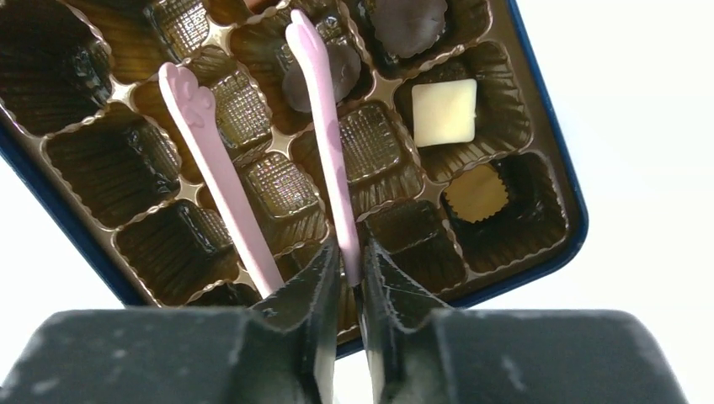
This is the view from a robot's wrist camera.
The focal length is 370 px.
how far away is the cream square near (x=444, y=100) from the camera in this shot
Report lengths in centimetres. The camera is 15.7 cm from the cream square near (x=444, y=100).
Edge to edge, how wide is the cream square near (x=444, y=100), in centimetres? About 2.7 cm across.
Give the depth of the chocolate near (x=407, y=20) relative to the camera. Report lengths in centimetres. That's 14.1 cm.
